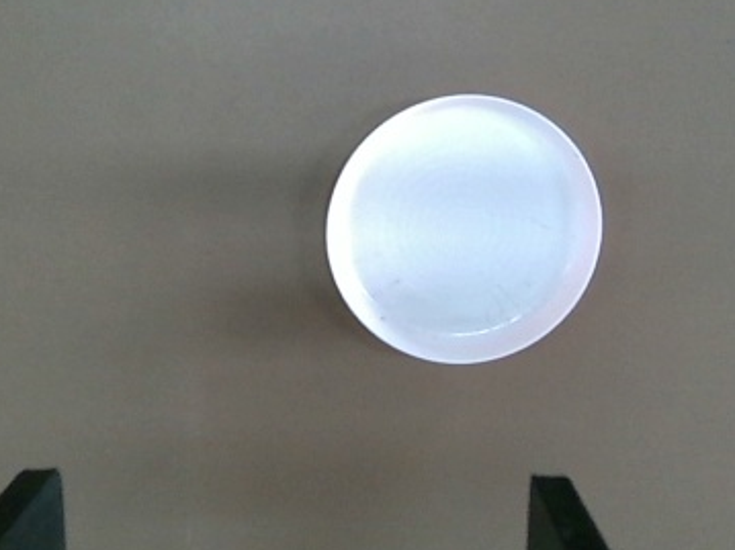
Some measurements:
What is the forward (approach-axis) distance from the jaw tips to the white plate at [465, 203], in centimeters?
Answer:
37.4 cm
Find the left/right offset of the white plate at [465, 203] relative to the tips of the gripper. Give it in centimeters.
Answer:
right 8.8 cm
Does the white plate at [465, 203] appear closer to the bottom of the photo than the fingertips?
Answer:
no
